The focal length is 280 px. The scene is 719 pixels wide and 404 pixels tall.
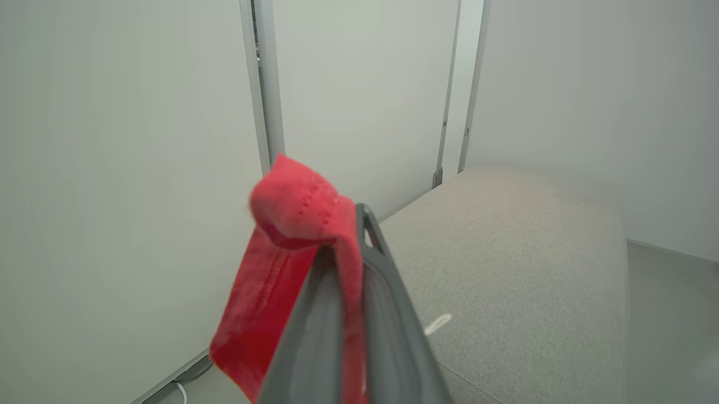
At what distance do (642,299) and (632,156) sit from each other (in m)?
0.576

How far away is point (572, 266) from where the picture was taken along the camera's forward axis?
1.815ft

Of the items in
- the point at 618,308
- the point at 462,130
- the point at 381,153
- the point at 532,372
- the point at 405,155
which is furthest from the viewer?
the point at 462,130

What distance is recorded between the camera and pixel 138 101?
1.508ft

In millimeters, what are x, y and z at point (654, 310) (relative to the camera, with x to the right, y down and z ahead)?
(1015, 406, 886)

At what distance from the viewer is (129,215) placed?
0.491 meters

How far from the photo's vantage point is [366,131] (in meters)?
0.989

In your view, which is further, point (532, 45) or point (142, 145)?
point (532, 45)

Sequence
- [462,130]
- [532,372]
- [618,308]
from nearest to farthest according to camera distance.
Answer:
[532,372] < [618,308] < [462,130]

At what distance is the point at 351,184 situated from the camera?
1008mm

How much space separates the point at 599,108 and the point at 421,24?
82.1cm

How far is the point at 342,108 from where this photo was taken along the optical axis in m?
0.857

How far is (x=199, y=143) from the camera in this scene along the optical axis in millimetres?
559

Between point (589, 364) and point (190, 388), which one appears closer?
point (589, 364)

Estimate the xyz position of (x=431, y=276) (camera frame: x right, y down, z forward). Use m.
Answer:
(0.137, 0.162, 0.524)

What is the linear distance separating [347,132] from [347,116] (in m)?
0.054

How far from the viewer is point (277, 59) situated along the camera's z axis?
25.45 inches

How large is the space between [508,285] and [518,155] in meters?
1.065

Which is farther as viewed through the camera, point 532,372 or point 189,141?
point 189,141

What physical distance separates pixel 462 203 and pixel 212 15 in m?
0.758

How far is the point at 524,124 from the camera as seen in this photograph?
1.290 m

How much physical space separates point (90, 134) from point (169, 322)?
42.9cm

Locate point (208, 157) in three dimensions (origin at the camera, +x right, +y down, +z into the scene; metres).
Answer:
(-0.323, -0.074, 0.581)
